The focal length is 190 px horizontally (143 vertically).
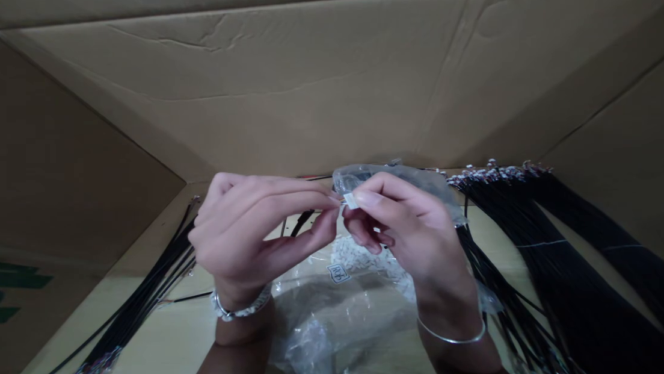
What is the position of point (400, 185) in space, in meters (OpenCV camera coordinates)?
(0.045, -0.001, 0.124)

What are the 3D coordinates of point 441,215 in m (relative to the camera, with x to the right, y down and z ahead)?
(0.069, 0.024, 0.119)

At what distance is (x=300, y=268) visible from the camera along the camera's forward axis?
0.368m

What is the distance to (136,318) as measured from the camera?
1.075 feet

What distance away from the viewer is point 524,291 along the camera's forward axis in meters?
0.325

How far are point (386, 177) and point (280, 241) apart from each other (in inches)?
3.52

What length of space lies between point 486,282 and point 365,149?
1.467 ft

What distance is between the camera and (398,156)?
21.11 inches

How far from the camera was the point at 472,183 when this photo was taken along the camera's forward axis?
1.567ft

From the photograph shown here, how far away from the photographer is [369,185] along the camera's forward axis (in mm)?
125

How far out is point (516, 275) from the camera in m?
0.347

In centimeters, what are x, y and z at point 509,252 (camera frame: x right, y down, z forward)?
(35.5, 17.4, 37.5)

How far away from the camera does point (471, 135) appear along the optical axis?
47.8 centimetres

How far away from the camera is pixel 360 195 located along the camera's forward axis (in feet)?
0.391

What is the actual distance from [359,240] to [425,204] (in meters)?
0.053

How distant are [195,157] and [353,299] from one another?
0.603 meters
